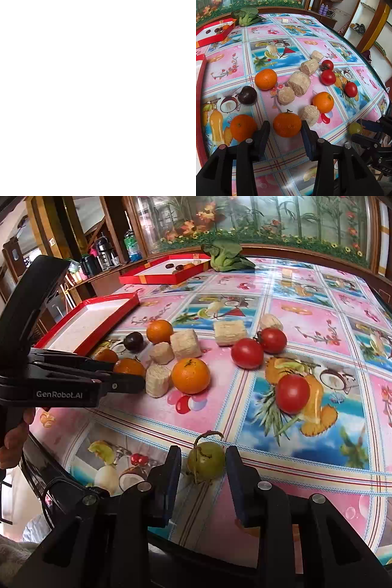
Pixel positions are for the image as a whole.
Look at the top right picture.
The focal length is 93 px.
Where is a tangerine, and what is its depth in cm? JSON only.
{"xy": [286, 124], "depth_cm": 9.9}
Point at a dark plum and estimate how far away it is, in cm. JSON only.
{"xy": [247, 95], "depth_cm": 12.1}
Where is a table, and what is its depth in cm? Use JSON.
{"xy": [262, 38], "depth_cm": 23.4}
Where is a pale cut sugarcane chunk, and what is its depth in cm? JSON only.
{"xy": [310, 115], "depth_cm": 12.1}
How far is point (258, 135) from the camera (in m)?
0.086
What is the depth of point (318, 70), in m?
0.196
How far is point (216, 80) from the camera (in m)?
0.150
